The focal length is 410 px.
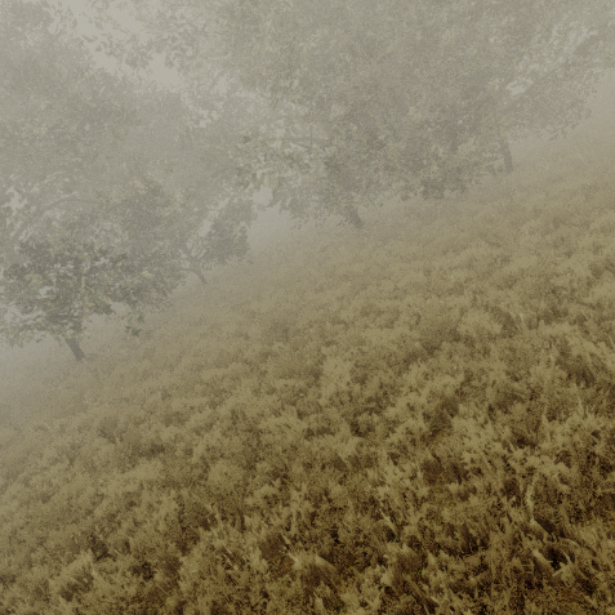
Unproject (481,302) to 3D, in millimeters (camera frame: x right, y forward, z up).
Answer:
(3355, 7992, 125)

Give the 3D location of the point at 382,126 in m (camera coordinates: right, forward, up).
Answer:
(2.60, 13.93, 6.30)

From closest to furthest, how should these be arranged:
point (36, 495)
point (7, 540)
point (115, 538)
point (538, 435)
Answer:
point (538, 435), point (115, 538), point (7, 540), point (36, 495)

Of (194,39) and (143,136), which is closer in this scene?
(194,39)

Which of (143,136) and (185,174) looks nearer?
(143,136)

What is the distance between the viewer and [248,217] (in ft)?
80.6

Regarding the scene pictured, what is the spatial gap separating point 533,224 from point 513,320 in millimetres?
4539

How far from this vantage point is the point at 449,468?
4.65 metres

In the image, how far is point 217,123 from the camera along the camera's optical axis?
17.7 meters

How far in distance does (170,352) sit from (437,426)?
31.3 feet

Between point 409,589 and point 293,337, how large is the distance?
7374 mm

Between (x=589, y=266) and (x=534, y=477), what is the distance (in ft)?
16.2

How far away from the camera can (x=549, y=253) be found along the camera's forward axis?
831cm

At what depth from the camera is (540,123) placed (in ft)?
57.4

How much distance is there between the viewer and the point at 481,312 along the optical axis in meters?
6.60

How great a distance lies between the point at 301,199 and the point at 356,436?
19.1m

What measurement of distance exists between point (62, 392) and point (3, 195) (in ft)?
27.8

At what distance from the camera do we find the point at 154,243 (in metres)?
20.6

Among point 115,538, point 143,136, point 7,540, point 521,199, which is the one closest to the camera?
point 115,538

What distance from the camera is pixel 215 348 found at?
1144cm

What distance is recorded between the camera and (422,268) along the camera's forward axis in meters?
10.2

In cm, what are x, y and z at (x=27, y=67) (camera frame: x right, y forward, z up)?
(-904, 1272, 777)

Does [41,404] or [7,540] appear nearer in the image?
[7,540]
